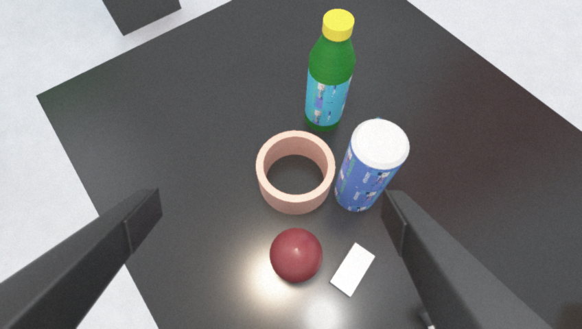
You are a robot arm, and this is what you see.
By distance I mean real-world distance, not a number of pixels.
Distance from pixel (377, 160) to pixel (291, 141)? 0.144 meters
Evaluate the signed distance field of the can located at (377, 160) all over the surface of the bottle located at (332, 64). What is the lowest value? 0.070 meters
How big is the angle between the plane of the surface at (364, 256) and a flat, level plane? 0°
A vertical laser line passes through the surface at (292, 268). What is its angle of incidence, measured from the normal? 39°
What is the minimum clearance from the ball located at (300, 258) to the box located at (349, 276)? 0.019 meters
